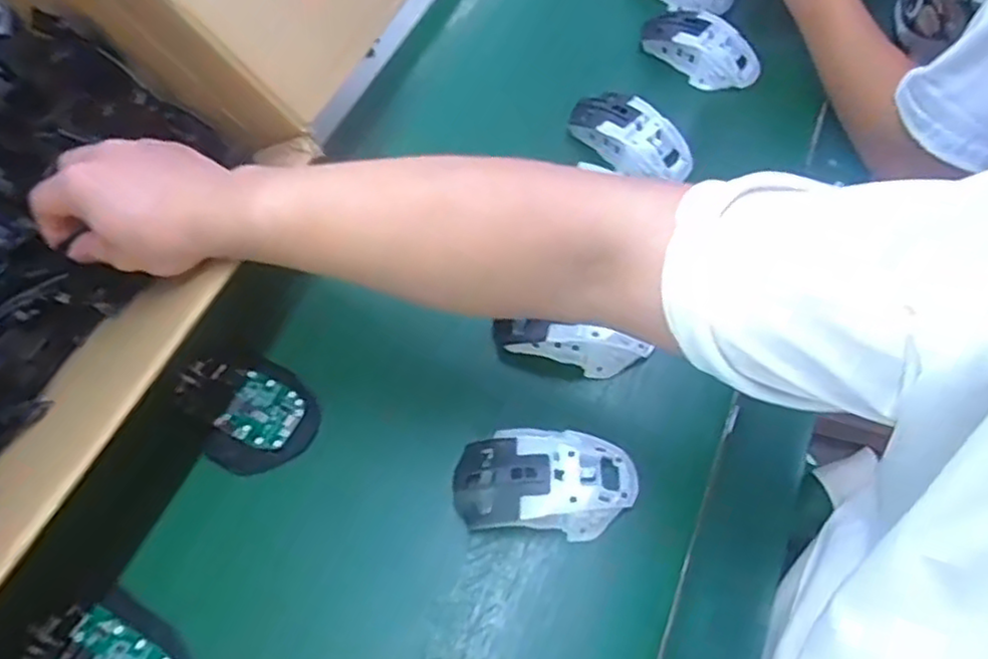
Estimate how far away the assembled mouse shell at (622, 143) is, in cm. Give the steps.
Edges: (583, 97), (685, 181)
Physical span ~ 11.4 cm
Span in pixels = sqrt((685 - 583)**2 + (181 - 97)**2) = 132 px
Focal length ~ 700 px
Distance from the camera = focal length * physical span / span in pixels = 700 * 11.4 / 132 = 60.5 cm
